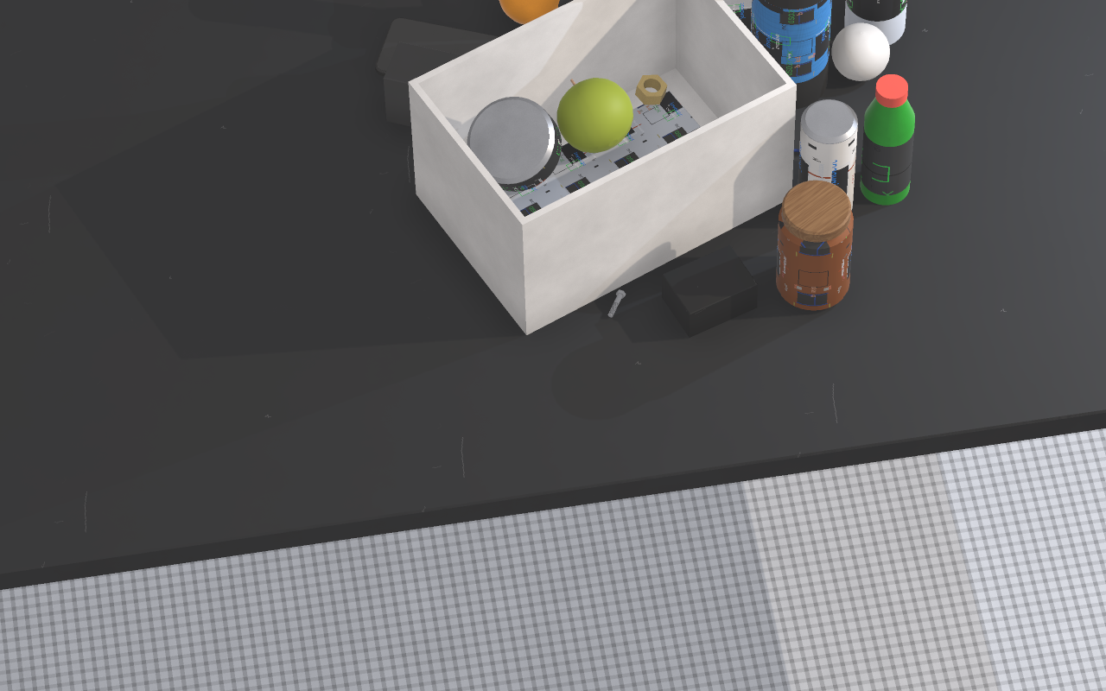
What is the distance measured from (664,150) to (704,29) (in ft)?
0.679

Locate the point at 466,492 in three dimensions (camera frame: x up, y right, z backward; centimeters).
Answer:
(-13.5, -7.9, -399.0)

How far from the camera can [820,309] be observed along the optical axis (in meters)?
4.097

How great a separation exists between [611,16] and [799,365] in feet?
1.261

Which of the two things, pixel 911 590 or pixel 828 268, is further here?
pixel 911 590

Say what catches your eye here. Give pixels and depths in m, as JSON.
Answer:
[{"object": "nut", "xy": [653, 84], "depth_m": 4.161}]

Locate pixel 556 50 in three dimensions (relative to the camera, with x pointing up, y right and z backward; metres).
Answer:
(0.280, 0.004, -4.142)

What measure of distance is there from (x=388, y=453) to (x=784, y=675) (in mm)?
784

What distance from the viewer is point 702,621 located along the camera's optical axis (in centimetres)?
468.6

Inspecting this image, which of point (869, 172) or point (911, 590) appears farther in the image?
point (911, 590)

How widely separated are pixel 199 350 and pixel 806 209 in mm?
584

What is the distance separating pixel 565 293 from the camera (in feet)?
13.382

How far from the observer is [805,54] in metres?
4.184

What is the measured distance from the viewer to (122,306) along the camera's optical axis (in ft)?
13.523

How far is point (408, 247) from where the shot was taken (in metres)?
4.157

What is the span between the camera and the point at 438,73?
13.328 ft

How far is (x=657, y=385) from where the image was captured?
4057 mm
